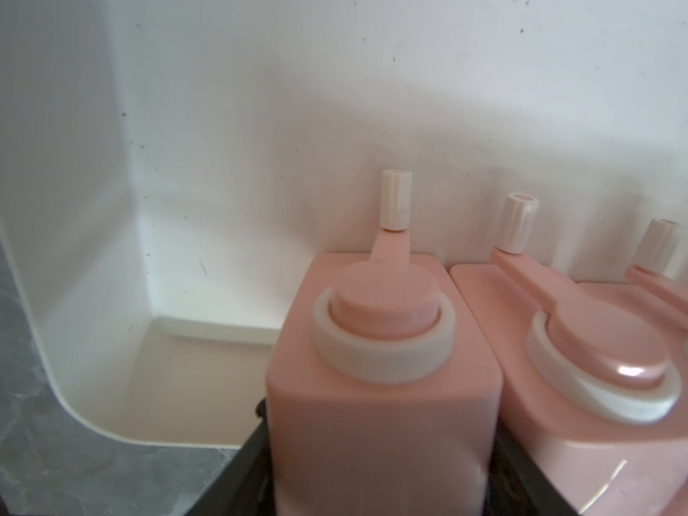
| tool tip to the end pink sharpener at pixel 383,398 | 1.5 inches |
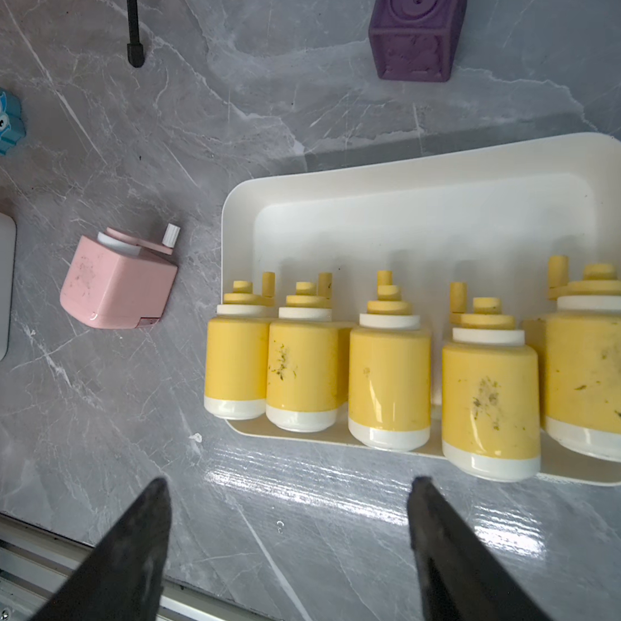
| tool tip to the purple cube at pixel 418,20 | 10.9 inches |
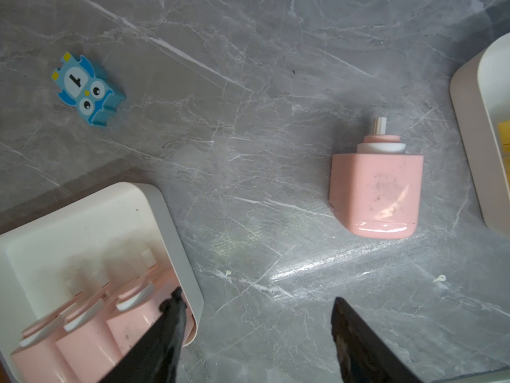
| tool tip to the blue owl block at pixel 88,89 | 11.2 inches |
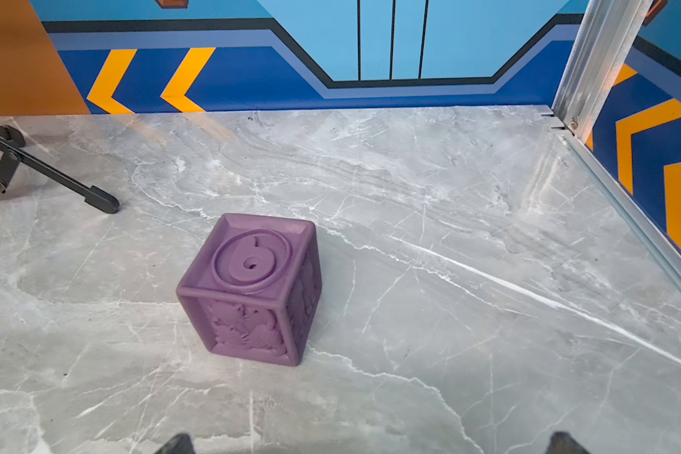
| tool tip to the purple cube at pixel 254,292 | 3.9 inches |
